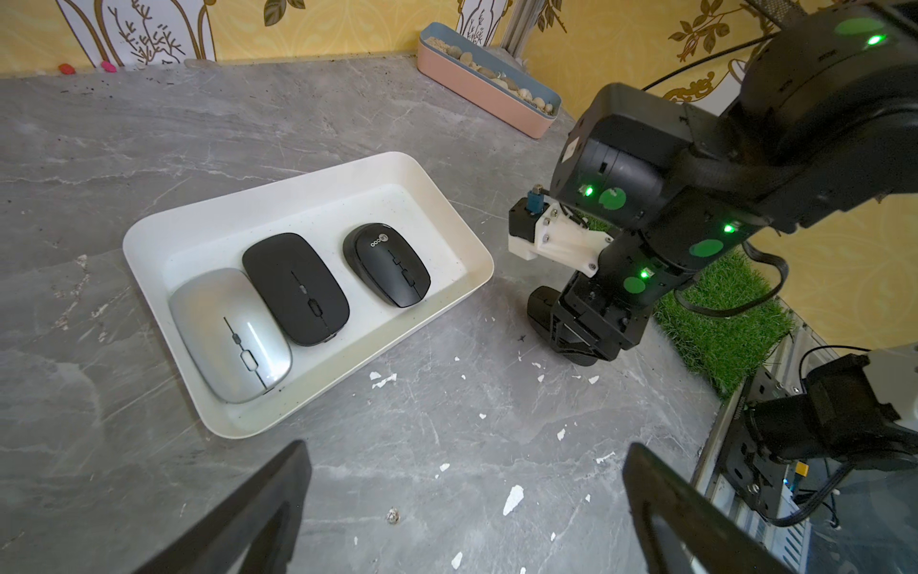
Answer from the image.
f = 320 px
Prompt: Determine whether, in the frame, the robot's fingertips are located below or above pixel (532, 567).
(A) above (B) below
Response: (A)

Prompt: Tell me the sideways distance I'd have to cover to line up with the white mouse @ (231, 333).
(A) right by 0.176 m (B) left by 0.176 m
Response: (B)

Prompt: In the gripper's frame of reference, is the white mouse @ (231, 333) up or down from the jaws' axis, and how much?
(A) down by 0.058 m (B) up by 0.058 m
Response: (A)

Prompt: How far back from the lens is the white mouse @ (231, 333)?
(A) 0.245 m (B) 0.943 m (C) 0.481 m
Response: (A)

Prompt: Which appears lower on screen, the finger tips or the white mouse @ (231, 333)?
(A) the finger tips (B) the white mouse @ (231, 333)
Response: (A)

